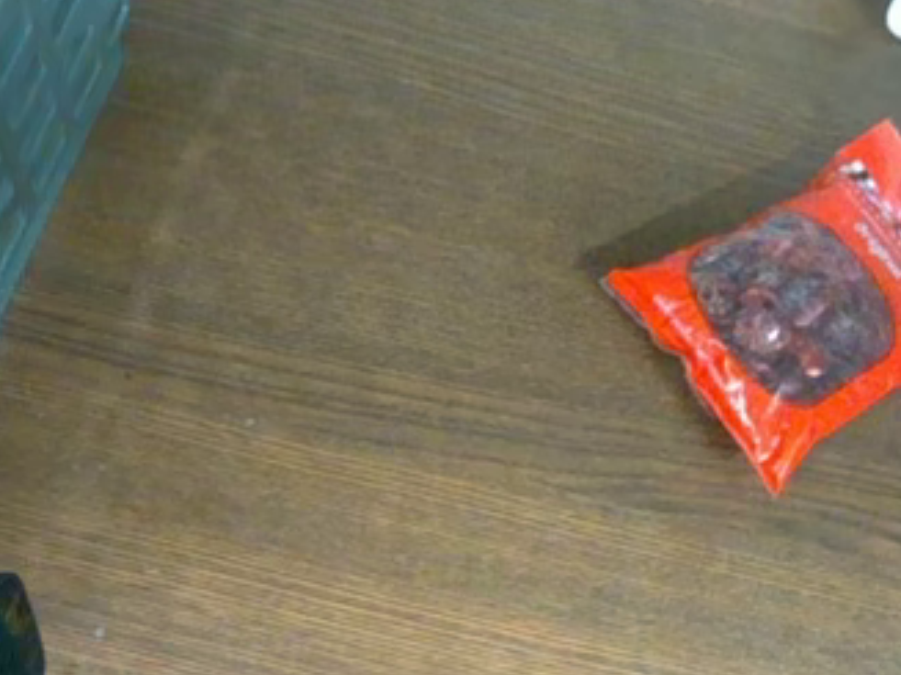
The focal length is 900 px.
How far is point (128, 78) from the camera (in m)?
0.415
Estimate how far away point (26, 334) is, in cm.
36.1
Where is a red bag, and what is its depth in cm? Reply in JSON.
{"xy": [808, 309], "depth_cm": 38.1}
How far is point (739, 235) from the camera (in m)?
0.395
